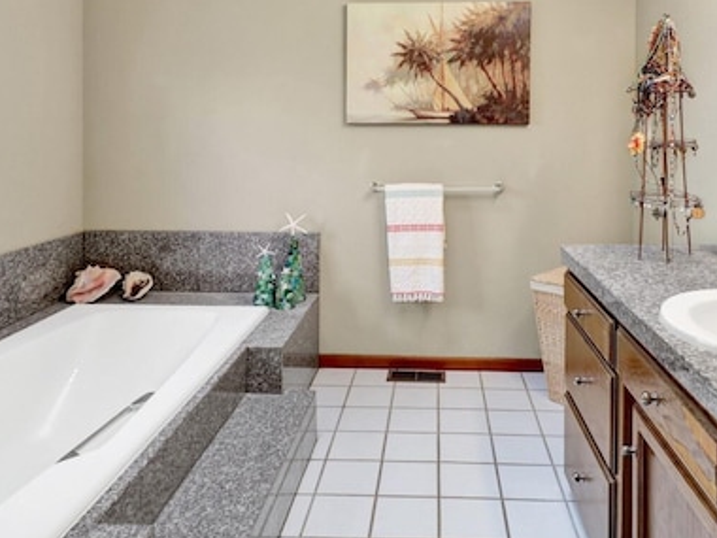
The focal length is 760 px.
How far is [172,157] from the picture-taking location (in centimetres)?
392

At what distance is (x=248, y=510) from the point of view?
6.35 ft

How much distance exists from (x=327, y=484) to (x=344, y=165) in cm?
175

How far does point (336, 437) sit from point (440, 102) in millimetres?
1718

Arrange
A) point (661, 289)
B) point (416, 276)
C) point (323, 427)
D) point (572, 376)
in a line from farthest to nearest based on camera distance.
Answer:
point (416, 276)
point (323, 427)
point (572, 376)
point (661, 289)

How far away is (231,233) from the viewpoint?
3918 millimetres

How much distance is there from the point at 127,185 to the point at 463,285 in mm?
1793

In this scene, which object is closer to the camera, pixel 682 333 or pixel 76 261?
pixel 682 333

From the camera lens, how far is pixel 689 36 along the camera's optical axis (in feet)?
9.35

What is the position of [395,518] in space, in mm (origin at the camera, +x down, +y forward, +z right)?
(782, 2390, 117)

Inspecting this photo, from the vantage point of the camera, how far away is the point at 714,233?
262 centimetres

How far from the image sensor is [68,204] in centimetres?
382

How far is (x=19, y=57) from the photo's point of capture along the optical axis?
3.31m

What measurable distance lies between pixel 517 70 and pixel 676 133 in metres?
0.97

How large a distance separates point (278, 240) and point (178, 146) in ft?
2.29

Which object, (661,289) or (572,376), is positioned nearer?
(661,289)

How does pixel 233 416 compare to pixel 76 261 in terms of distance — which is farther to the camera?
pixel 76 261

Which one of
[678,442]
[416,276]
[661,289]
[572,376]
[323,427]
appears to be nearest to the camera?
[678,442]

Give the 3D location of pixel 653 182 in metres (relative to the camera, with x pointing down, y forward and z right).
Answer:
(-0.39, 3.36, 1.33)

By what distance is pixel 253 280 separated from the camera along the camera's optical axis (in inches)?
154

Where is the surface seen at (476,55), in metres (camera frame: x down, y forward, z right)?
(-1.05, 3.69, 0.58)

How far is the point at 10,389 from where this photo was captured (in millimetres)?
2660

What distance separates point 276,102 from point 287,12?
0.45 m
